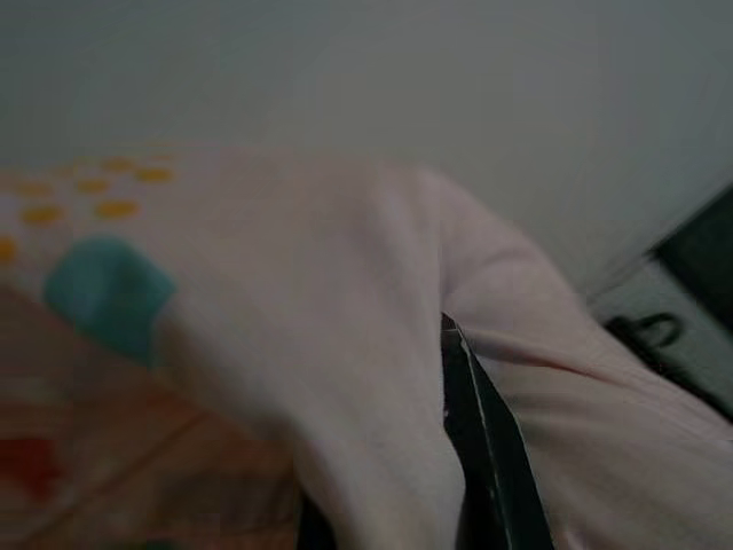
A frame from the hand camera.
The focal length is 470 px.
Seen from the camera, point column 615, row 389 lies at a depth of 9.5 cm.
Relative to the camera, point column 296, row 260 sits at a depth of 9.6 cm.
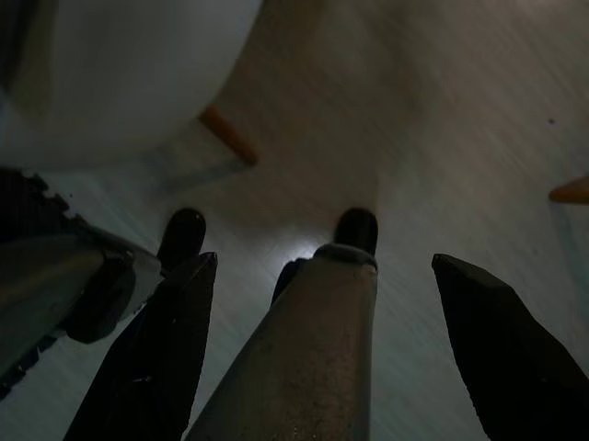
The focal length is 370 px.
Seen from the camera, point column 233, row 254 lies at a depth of 62.4 cm.
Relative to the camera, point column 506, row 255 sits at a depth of 59.0 cm.
